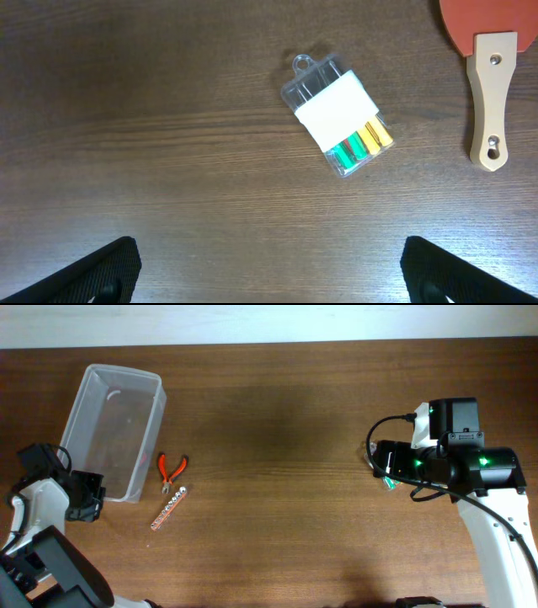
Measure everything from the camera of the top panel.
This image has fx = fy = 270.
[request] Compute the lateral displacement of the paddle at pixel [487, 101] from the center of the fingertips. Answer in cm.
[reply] 20.9 cm to the right.
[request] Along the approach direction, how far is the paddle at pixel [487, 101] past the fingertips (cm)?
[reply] Roughly 18.4 cm.
